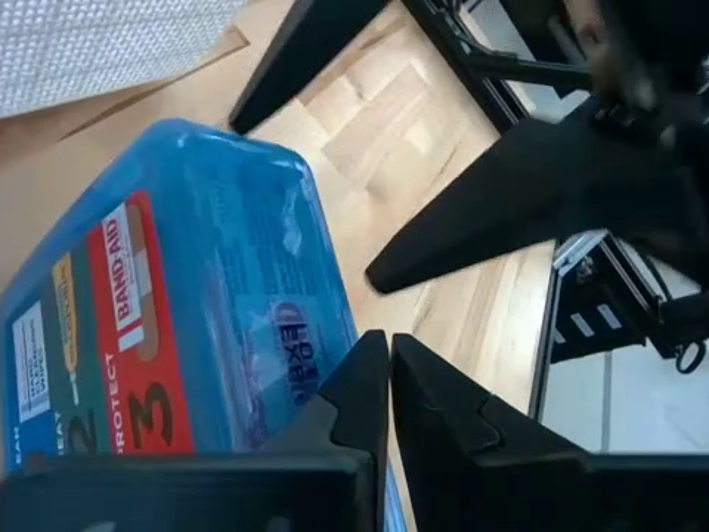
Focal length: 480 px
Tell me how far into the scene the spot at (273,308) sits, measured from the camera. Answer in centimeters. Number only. 9.8
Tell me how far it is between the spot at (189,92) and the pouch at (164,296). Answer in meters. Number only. 0.186
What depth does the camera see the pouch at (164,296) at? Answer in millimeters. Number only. 95
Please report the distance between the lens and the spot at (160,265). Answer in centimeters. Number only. 9.7
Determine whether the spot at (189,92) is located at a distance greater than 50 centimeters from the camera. no
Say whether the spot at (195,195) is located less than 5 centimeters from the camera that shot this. no
